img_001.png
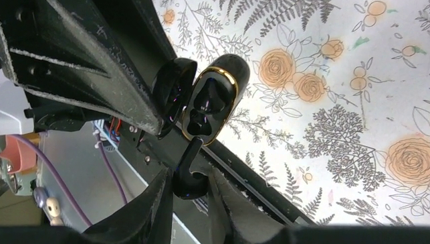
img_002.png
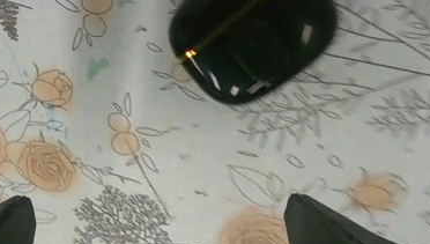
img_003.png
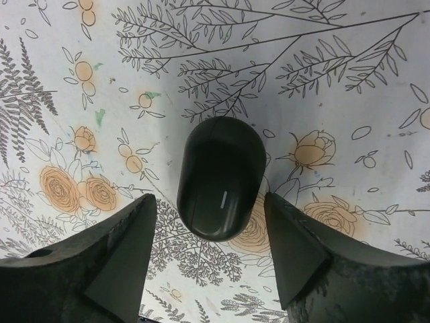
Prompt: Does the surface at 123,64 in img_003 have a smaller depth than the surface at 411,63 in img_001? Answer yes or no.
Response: Yes

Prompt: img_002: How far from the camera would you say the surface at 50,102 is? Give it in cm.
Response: Approx. 21.2 cm

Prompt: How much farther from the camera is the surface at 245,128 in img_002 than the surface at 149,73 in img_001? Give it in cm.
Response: 4.1 cm

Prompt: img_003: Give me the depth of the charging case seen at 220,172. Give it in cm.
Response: Approx. 12.7 cm

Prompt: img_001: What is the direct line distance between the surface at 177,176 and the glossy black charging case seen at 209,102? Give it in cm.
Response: Approx. 3.9 cm

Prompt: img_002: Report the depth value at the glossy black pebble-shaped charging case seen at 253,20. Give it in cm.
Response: Approx. 16.3 cm

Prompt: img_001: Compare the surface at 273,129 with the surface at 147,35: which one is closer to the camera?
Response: The surface at 147,35

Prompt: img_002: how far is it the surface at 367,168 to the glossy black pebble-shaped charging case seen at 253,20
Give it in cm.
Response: Approx. 7.9 cm

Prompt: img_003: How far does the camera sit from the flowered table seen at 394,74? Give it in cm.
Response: Approx. 11.2 cm

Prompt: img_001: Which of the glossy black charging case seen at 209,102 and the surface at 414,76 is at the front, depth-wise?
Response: The glossy black charging case seen at 209,102

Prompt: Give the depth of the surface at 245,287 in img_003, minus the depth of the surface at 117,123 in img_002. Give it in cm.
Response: -2.8 cm

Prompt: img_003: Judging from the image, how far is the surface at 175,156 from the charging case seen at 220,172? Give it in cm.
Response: Approx. 4.6 cm

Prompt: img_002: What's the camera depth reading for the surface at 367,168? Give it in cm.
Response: Approx. 20.1 cm

